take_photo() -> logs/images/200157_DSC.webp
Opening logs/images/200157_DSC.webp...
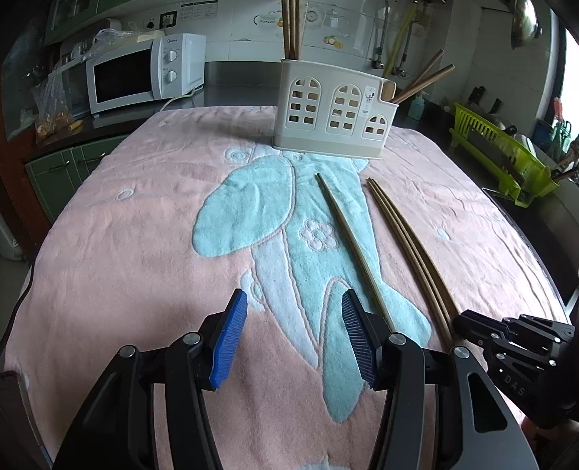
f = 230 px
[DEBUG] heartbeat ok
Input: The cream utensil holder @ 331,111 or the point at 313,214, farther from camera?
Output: The cream utensil holder @ 331,111.
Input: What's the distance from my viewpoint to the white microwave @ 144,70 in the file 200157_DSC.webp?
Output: 509 mm.
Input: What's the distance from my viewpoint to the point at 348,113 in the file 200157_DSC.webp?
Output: 305 mm.
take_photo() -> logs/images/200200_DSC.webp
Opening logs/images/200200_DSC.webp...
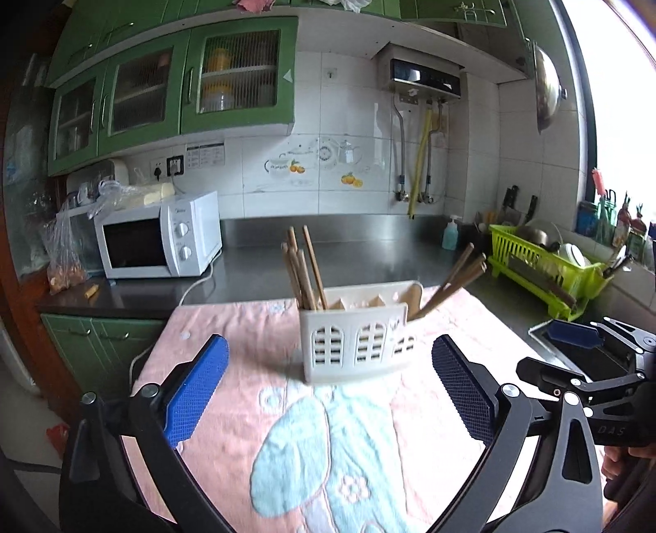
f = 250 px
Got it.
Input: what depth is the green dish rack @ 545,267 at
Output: 563 mm.
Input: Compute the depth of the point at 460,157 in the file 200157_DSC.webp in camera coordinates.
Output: 612 mm.
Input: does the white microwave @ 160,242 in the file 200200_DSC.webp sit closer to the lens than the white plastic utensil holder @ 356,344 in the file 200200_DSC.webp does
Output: No.
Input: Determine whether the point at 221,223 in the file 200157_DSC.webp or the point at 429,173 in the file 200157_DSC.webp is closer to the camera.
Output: The point at 221,223 in the file 200157_DSC.webp.
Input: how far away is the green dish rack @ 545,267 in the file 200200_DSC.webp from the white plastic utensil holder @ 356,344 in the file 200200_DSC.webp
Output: 661 mm.
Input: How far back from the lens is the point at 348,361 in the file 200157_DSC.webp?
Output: 139 mm.
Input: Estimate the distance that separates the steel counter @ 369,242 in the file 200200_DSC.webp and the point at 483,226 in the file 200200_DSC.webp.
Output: 560 mm.
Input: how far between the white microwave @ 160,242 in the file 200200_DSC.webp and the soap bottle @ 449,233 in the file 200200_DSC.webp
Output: 1165 mm.
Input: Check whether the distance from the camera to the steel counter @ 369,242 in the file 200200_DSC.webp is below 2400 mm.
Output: Yes.
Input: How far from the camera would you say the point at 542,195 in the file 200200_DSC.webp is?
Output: 783 mm.
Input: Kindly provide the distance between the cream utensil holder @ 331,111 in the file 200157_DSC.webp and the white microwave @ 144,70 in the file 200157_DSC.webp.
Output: 707 mm.
